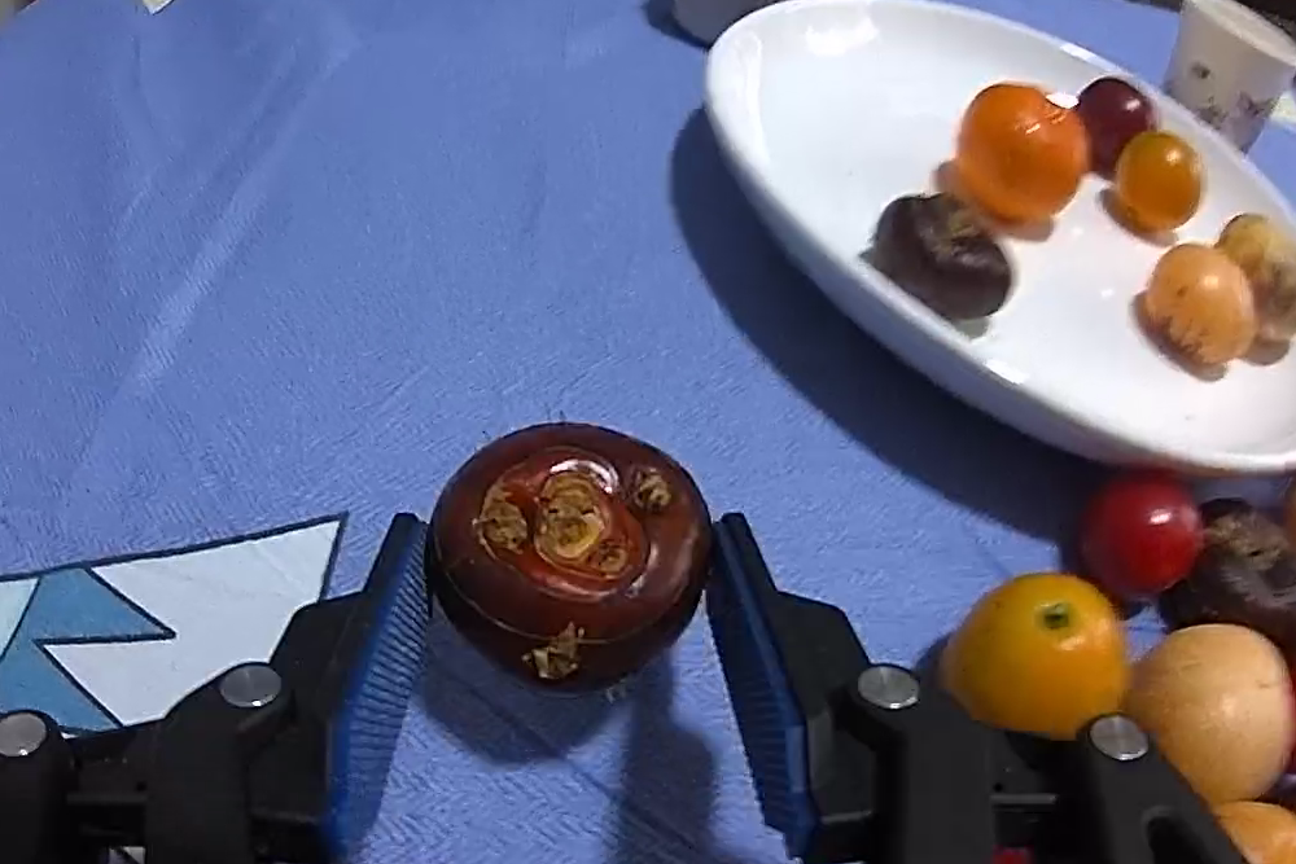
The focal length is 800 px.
Prompt: need width of the dark brown fruit at 567,542
(in centimeters)
Response: Maybe 4.1 cm.

Prompt: How far does the camera sit from the white plate at 833,97? (in centimeters)
Response: Maybe 27.7 cm.

